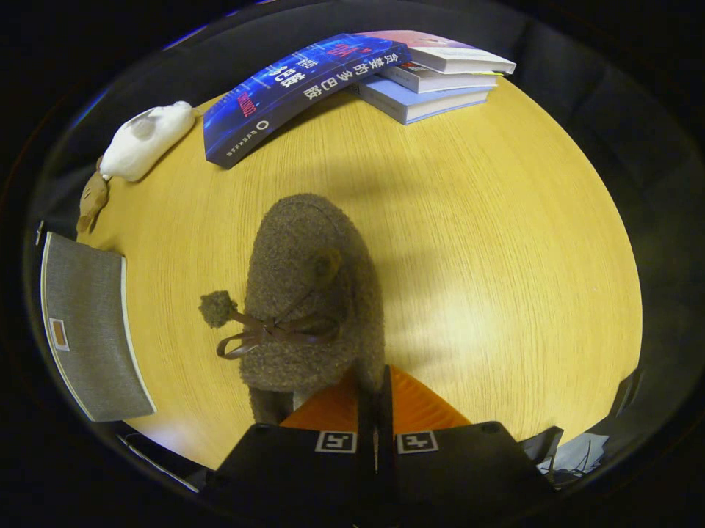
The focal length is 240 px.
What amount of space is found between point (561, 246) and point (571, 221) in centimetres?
4.2

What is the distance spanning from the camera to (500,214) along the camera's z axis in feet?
0.602

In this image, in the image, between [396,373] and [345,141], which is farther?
[345,141]

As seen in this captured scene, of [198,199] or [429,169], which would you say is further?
[198,199]

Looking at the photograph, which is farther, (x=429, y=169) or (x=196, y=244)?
(x=196, y=244)

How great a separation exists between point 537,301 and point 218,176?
374mm

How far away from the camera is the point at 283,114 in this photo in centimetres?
21.0

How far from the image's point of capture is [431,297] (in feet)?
0.586

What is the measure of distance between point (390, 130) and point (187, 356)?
365 mm

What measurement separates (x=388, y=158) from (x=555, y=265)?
0.200 metres

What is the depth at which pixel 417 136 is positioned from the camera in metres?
0.217

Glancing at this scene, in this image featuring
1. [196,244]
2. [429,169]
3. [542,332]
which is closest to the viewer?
[542,332]

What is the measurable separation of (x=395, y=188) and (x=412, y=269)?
0.086m

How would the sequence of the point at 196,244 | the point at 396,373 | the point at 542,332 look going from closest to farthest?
the point at 396,373 → the point at 542,332 → the point at 196,244

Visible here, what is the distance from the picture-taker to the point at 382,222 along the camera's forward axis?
19.9cm

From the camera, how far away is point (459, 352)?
6.48 inches

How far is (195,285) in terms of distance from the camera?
218mm

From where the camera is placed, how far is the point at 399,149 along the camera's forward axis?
0.215 m

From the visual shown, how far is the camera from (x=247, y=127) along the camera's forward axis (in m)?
0.203

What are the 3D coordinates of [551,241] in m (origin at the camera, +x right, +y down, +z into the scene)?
(0.184, -0.027, 0.169)

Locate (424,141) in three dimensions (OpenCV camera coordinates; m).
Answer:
(0.071, -0.148, 0.213)

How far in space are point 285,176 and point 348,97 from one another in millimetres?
167

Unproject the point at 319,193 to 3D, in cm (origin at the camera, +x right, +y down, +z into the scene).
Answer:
(-3.2, -7.6, 21.5)
